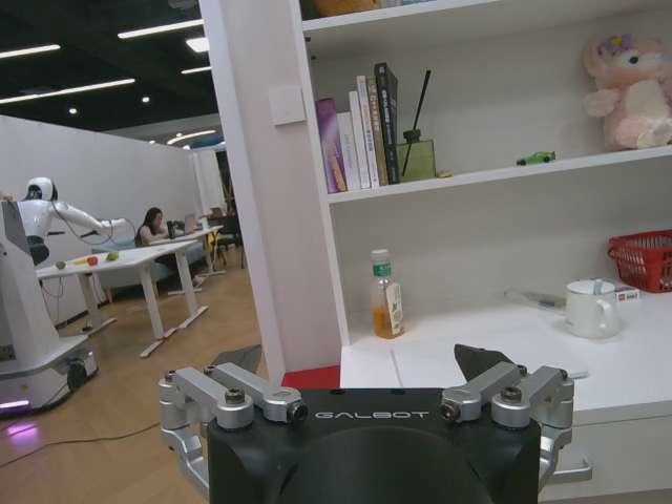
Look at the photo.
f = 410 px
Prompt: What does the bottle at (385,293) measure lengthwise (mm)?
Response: 206

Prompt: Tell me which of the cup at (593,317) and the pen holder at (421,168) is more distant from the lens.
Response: pen holder

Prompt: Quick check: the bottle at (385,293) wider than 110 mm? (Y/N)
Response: N

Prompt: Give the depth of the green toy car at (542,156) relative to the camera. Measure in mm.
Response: 928

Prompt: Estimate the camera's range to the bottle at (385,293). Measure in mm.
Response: 929

